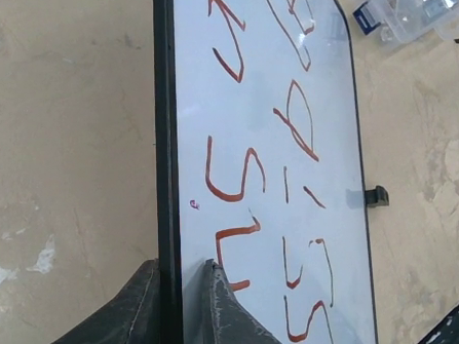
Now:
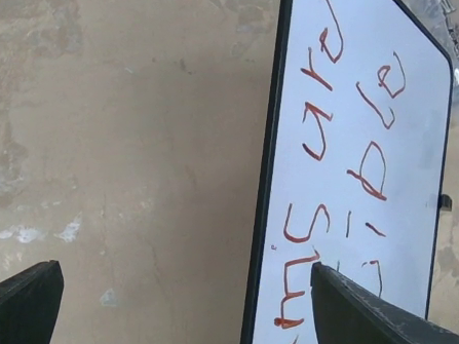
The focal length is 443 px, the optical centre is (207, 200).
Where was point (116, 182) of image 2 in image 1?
[84, 190]
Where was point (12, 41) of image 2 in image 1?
out of view
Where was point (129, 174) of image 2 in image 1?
[97, 177]
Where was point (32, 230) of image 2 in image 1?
out of view
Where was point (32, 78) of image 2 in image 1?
out of view
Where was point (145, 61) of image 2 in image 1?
[83, 45]
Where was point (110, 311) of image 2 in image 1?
hidden
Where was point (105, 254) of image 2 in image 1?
[91, 276]
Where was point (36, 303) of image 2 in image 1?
on the gripper
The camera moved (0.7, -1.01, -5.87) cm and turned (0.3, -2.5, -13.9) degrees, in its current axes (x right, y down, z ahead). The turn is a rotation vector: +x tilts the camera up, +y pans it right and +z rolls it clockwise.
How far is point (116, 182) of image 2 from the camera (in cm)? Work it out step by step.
Match in image 1: (84, 190)
Lens distortion: small
Corrected for the turn = (84, 190) rotated by (-0.3, 2.5, 13.9) degrees = (110, 166)
Shift in y = 166 - 182 = -16 px
Pixels from centre = 166 - 200 = -34 px
Depth = (focal length * move down - pixels from centre * move ahead) / shift = (443 * (-1.01) - (-34) * (-5.87)) / (-16) = (-447.43 - 199.58) / (-16) = -647.01 / (-16) = 40.4 cm
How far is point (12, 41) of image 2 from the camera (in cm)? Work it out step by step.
Match in image 1: out of view, so can't triangulate
Depth by eye: about 39.2 cm
